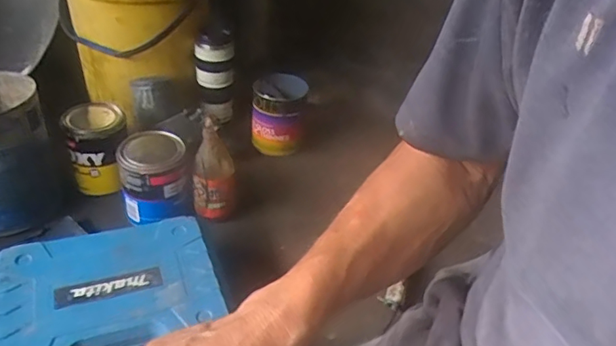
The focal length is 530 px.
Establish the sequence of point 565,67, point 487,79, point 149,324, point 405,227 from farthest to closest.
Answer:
1. point 149,324
2. point 405,227
3. point 487,79
4. point 565,67

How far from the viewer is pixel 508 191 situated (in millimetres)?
318

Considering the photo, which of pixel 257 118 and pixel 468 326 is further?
pixel 257 118

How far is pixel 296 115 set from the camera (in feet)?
3.232

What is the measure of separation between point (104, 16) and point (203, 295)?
516 mm

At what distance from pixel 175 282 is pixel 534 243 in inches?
18.73

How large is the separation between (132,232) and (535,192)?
563mm

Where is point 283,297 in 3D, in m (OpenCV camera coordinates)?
(-0.015, 0.077, 0.324)

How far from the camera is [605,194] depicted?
0.242m

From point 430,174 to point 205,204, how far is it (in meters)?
0.507

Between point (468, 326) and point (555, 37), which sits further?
point (468, 326)

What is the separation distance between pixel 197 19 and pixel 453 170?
70.7cm

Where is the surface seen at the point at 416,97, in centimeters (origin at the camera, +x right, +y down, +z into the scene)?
(7.4, -5.2, 36.4)

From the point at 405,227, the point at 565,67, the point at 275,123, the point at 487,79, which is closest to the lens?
the point at 565,67

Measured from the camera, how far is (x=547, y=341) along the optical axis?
0.308 m

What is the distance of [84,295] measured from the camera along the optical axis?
0.636 metres

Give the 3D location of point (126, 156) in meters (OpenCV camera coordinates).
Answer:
(-0.271, -0.024, 0.783)

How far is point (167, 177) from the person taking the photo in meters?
0.791

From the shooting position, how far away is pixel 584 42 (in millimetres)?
240

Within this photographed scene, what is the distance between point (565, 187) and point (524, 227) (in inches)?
1.89

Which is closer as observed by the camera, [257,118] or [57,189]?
[57,189]

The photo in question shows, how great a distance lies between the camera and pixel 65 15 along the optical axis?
3.031ft

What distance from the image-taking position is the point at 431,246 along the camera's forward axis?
39.4 centimetres
